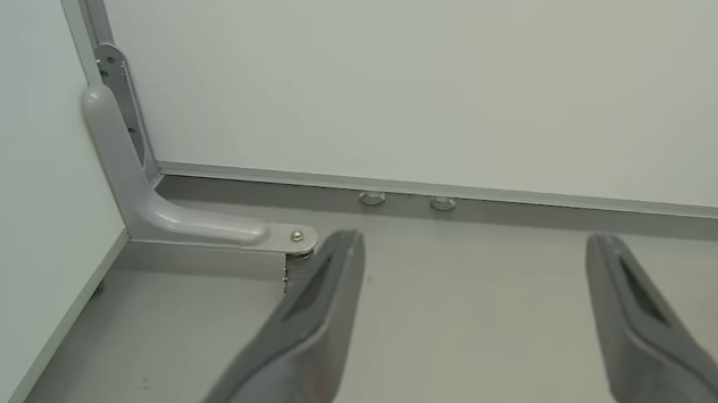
**I want to know how far pixel <617, 67> is from the camera.**
0.655 meters

**Range to pixel <83, 383>?**
0.651 meters

**Check: pixel <440, 376> nearer than 1 meter to camera? True or false?**
True

**Depth to pixel <337, 85>, please.**
0.730 meters

**Estimate how far from the lens pixel <717, 253> is.**
0.787 meters

